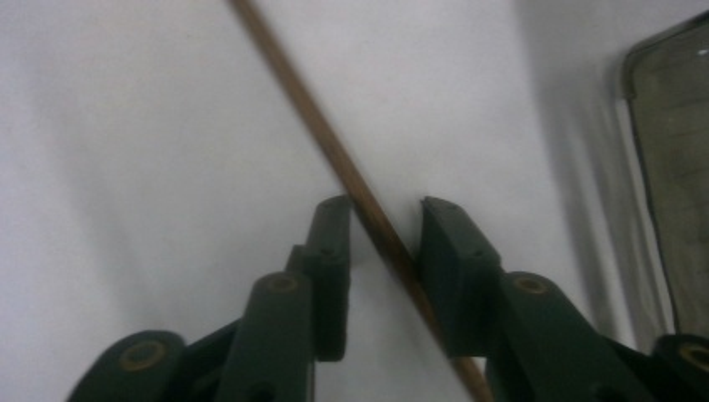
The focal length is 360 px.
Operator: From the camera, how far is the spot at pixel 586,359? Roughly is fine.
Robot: Around 50 mm.
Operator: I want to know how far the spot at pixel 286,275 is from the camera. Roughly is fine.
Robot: Around 69 mm.
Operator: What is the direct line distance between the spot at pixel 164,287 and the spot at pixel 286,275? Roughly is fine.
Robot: Around 63 mm.
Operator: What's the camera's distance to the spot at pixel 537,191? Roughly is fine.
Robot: Around 111 mm.
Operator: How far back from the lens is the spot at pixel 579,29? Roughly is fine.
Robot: Around 106 mm.
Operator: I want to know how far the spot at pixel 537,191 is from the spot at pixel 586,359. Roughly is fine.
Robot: Around 69 mm.
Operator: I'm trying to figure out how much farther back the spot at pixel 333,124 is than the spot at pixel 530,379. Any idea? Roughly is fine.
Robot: Around 57 mm.
